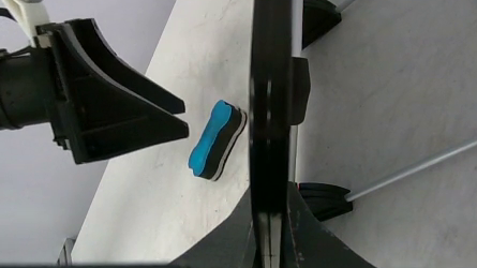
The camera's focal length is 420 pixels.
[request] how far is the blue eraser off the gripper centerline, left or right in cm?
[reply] Left 5.9 cm
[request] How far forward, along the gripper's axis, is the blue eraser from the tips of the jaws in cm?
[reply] About 15.0 cm
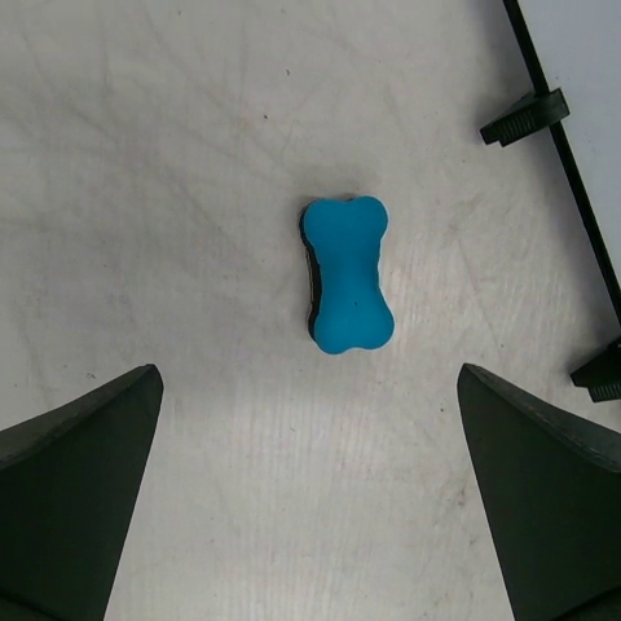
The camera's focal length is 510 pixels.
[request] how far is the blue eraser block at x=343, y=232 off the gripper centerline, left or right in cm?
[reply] Right 1.5 cm
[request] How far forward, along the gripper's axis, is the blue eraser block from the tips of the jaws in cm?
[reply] About 9.6 cm
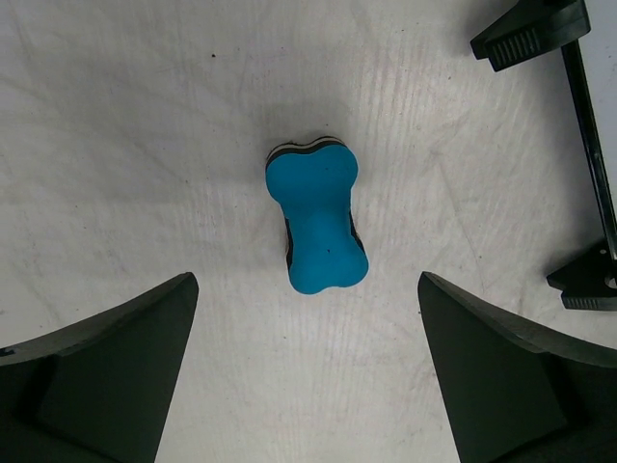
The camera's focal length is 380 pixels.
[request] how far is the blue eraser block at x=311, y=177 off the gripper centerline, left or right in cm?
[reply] Right 0.2 cm
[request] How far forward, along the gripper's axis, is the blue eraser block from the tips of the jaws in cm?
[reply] About 4.0 cm
